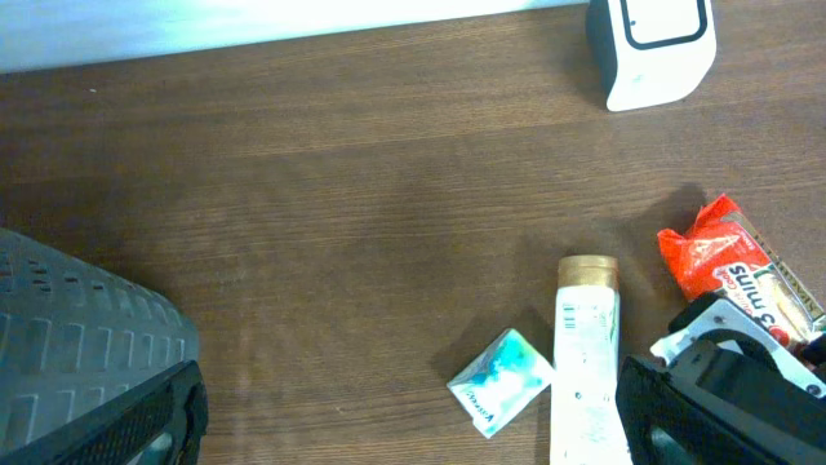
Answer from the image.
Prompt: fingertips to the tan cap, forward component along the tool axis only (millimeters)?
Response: 231

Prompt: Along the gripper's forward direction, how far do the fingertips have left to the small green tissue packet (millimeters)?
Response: 181

